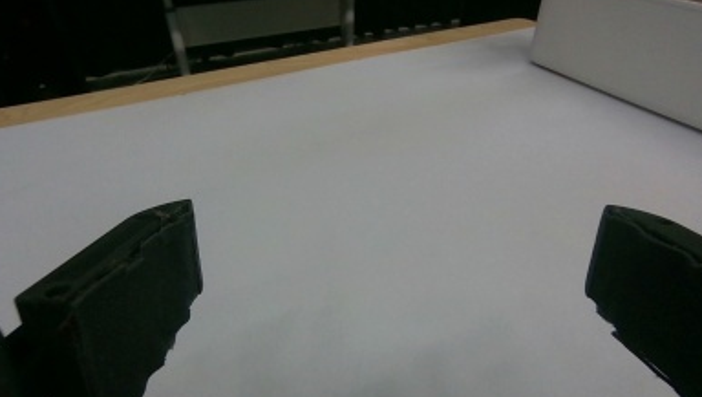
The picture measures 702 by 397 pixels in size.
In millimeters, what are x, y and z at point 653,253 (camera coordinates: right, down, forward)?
(55, 10, 71)

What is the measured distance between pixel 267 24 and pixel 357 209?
167.9cm

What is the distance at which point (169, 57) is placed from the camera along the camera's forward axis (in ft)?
5.737

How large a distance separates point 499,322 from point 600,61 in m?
0.335

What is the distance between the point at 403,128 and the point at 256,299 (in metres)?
0.200

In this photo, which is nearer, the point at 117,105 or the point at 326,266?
the point at 326,266

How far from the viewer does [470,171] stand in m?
0.293

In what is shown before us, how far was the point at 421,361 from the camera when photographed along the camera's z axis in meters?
0.176

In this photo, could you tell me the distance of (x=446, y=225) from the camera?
24.6cm

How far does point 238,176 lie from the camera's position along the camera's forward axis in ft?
0.926

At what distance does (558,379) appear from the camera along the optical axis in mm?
170

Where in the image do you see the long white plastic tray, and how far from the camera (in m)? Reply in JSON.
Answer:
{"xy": [648, 66], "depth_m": 0.361}

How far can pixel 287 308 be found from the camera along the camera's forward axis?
0.197m

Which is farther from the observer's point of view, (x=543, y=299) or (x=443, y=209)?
(x=443, y=209)

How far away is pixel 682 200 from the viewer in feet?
0.888

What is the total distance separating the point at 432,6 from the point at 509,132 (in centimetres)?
254.7

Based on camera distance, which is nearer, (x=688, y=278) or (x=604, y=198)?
(x=688, y=278)

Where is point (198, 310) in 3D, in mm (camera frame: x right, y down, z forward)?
(-75, 55, 195)
